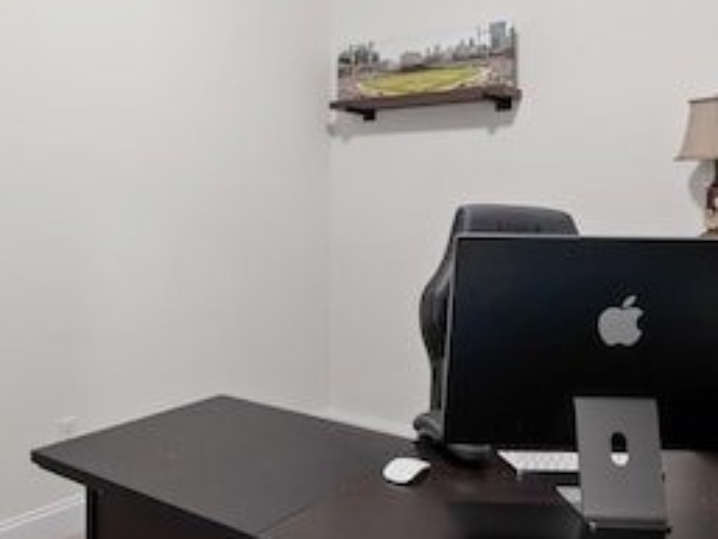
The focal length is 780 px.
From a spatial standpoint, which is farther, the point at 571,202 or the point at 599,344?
the point at 571,202

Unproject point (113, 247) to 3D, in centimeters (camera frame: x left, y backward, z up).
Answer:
(94, -286, 9)

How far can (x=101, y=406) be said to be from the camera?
9.36 feet

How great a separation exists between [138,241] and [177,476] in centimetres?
172

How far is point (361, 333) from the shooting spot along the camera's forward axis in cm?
402

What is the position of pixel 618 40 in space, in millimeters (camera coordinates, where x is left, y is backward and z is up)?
(-1022, -3336, 941)

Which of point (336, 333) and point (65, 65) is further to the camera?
point (336, 333)

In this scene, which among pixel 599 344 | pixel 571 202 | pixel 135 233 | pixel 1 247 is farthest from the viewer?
pixel 571 202

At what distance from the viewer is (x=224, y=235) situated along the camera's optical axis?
339cm

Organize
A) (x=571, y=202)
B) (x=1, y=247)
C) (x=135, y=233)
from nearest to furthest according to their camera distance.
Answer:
(x=1, y=247) → (x=135, y=233) → (x=571, y=202)

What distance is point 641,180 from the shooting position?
3349 mm

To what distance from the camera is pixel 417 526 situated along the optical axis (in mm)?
1259

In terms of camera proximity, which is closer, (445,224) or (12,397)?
(12,397)

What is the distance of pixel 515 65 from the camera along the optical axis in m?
3.50

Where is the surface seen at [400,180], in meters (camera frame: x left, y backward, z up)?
(-0.18, -3.86, 0.44)

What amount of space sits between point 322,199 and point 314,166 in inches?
7.3

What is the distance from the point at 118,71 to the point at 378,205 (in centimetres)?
155

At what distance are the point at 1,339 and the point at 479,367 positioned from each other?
1.82 m

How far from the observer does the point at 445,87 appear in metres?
3.54

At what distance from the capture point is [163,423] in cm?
171

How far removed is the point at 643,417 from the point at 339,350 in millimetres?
2811

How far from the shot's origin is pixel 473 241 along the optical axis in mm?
1246

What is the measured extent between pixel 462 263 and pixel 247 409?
81 cm
